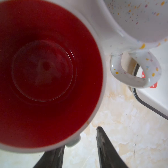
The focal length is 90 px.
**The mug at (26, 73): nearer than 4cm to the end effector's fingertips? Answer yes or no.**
no

